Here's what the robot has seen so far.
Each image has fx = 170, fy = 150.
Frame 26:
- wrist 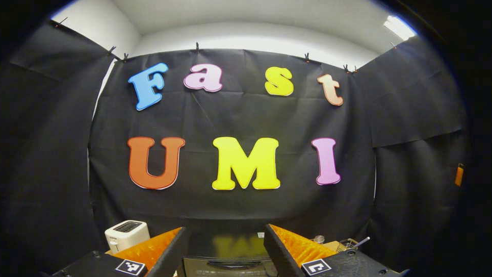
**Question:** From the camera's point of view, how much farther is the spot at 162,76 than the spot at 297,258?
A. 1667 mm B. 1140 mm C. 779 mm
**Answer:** C

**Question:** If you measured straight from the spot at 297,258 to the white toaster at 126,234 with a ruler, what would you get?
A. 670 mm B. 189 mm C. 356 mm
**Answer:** A

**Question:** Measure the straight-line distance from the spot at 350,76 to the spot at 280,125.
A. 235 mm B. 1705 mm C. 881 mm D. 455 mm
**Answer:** C

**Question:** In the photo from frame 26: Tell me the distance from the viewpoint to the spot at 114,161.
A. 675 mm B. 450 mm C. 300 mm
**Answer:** A

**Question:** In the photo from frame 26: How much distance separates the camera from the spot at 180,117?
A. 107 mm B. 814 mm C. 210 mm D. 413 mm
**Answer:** B

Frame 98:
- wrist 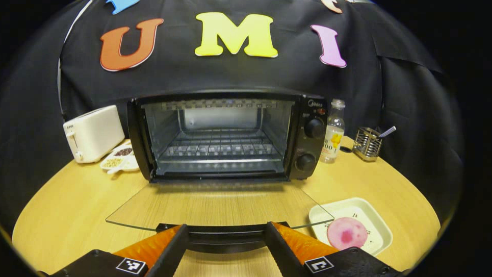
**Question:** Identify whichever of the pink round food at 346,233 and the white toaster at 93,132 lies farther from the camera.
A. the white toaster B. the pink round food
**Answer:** A

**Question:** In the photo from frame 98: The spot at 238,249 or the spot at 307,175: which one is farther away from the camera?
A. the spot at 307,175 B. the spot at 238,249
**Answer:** A

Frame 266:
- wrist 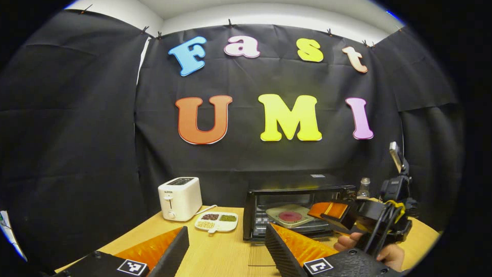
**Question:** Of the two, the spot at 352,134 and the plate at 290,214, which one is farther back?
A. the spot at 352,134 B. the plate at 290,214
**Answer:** A

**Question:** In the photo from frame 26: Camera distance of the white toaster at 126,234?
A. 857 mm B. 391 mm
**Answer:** B

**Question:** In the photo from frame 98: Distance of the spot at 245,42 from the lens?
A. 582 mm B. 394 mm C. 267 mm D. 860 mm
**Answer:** A

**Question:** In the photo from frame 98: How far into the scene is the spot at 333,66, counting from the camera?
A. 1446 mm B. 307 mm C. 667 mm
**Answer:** C

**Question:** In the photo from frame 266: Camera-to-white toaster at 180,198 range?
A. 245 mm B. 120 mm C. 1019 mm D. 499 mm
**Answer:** D

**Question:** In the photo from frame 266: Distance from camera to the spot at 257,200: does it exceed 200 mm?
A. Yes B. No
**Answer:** A

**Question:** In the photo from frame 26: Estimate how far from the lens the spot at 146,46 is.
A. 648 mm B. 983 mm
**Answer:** B

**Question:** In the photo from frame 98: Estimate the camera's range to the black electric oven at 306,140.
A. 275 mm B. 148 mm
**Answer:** A

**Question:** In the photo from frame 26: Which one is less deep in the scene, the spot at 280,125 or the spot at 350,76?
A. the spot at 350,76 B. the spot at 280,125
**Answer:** B

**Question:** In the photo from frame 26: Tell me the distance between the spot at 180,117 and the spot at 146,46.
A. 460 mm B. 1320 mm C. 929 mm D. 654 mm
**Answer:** C

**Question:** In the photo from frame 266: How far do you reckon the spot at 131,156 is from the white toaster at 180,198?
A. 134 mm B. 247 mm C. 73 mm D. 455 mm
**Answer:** D

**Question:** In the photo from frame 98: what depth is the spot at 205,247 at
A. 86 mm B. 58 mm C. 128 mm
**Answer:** C

